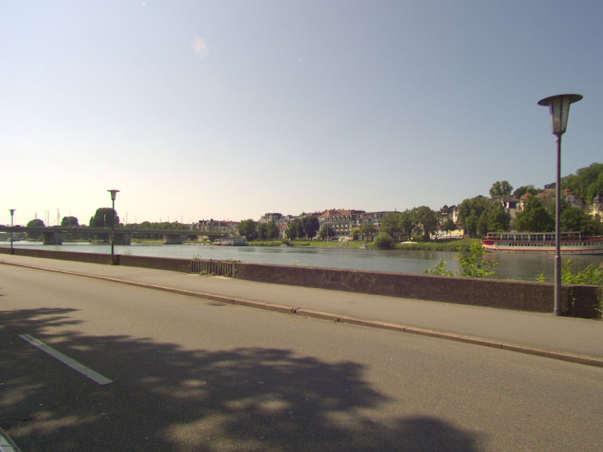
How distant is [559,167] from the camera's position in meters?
7.71

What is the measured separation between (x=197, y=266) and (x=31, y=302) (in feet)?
23.9

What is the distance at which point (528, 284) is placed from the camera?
322 inches

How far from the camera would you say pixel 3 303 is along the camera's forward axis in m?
9.36

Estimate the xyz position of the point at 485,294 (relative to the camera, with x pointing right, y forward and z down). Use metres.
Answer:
(4.04, 8.73, 1.47)

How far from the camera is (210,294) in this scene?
1101 cm

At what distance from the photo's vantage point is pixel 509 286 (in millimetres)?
8406

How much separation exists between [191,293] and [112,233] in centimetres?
1267

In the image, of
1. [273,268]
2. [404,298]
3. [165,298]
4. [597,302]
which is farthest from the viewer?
[273,268]

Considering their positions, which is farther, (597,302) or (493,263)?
(493,263)

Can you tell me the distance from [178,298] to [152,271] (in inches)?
316

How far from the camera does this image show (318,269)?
475 inches

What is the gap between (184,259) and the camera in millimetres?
18514

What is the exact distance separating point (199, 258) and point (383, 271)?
10.5 metres

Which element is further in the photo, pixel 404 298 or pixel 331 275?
pixel 331 275

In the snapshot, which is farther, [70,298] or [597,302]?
[70,298]

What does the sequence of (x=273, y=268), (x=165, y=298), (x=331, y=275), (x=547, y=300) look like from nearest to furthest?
(x=547, y=300), (x=165, y=298), (x=331, y=275), (x=273, y=268)

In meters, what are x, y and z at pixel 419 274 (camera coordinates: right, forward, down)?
(2.90, 9.84, 1.17)

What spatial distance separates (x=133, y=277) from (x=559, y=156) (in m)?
14.4

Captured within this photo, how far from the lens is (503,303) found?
8456mm

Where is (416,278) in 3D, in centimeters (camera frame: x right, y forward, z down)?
(284, 984, 126)

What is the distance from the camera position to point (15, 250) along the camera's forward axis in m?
35.5

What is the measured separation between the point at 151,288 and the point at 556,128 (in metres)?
11.6
